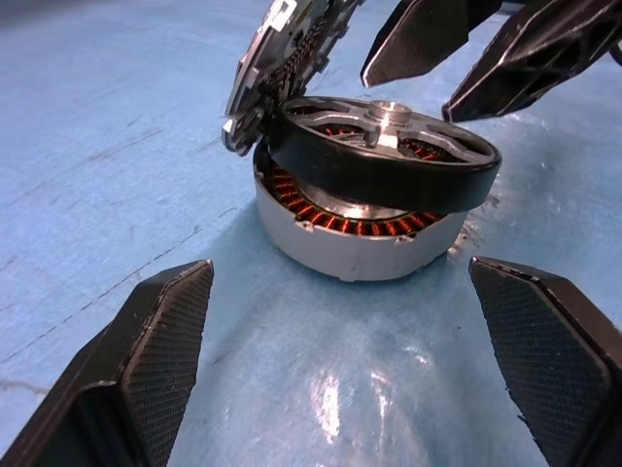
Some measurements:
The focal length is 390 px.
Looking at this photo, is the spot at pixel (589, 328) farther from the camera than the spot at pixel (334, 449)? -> no
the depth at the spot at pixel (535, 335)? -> 7.6 centimetres
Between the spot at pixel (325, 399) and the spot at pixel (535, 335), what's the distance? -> 7.0 centimetres
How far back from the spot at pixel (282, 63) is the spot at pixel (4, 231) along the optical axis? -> 4.2 centimetres
